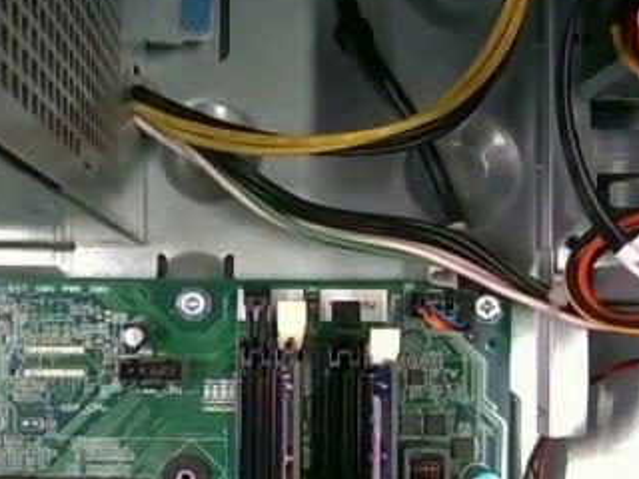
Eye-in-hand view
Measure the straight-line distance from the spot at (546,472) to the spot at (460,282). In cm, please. 5.7 cm
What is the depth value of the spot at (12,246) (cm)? 19.4 cm
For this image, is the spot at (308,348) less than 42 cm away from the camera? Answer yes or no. yes
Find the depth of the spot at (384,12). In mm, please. 215 mm
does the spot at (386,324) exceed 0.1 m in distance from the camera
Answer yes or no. yes
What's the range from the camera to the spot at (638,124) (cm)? 21.2 cm
